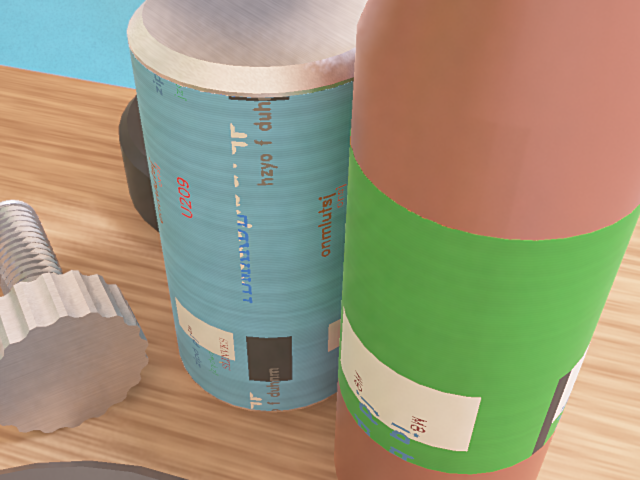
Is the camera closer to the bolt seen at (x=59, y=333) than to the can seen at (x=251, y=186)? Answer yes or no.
no

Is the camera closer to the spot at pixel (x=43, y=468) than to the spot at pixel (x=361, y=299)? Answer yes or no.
no

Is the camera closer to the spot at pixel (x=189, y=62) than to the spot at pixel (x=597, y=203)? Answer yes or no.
no

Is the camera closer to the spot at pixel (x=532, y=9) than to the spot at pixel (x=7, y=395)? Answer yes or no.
yes

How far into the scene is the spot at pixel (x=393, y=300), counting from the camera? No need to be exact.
15 cm from the camera.

